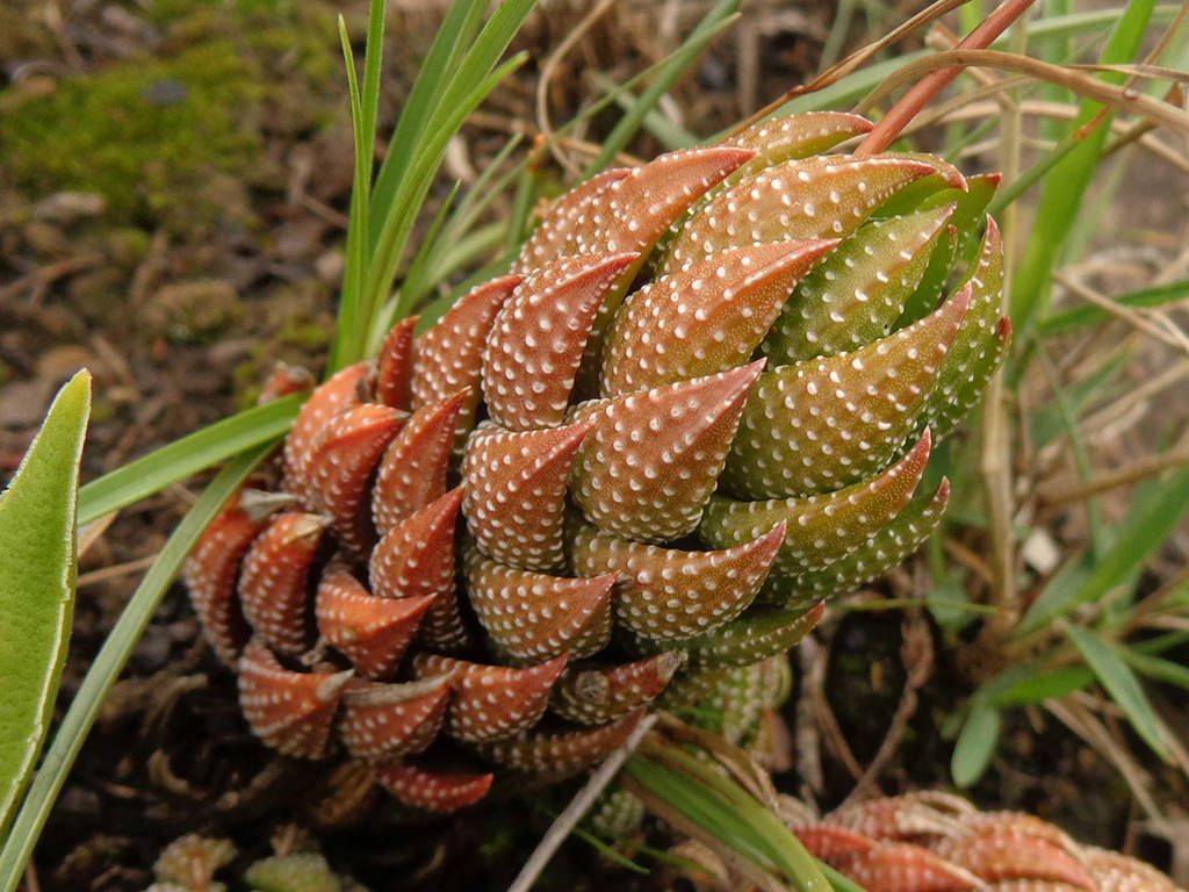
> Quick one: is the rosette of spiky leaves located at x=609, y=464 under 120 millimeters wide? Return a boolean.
True
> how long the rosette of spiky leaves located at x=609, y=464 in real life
95 millimeters.
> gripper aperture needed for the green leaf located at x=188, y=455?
4 millimeters.
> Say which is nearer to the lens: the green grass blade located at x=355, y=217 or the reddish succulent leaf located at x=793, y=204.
The reddish succulent leaf.
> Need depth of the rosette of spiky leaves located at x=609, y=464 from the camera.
149 millimeters.
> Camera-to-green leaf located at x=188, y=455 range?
181 millimeters.
